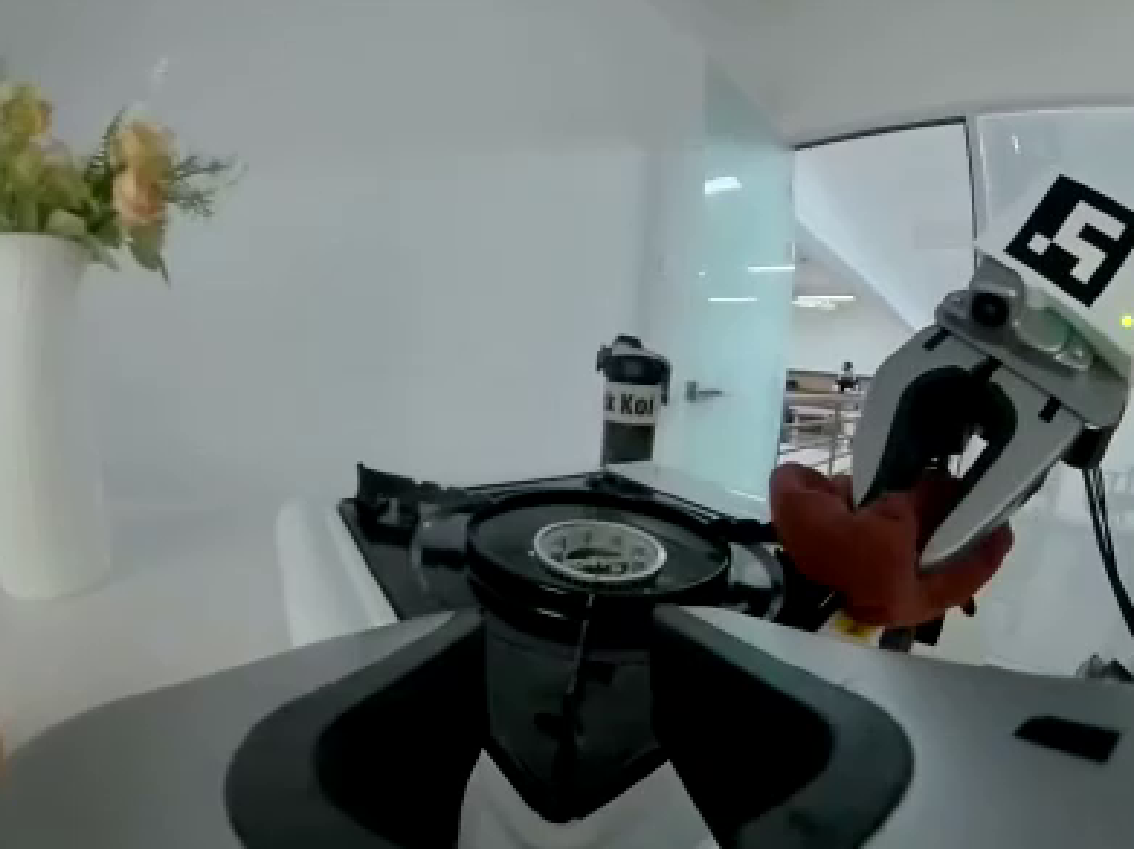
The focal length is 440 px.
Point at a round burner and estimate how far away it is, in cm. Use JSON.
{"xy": [604, 554], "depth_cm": 22.1}
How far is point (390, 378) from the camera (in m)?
0.98
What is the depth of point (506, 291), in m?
1.15
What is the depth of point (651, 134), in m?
1.40
